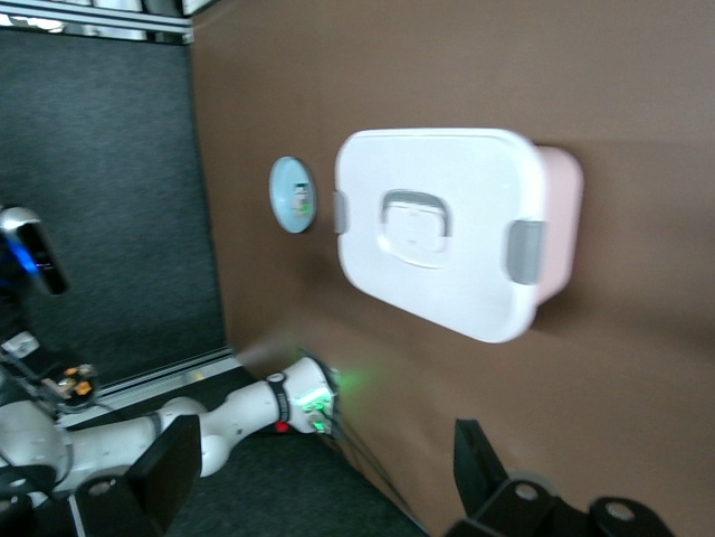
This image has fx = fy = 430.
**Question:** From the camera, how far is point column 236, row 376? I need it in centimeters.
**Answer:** about 168.7 cm

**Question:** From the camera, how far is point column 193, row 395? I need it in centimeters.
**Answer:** about 158.5 cm

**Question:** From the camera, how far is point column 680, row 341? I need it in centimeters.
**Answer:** about 47.8 cm

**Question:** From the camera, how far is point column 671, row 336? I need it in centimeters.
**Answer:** about 48.4 cm

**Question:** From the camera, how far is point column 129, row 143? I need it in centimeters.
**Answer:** about 144.0 cm

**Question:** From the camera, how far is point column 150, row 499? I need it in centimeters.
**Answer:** about 11.4 cm

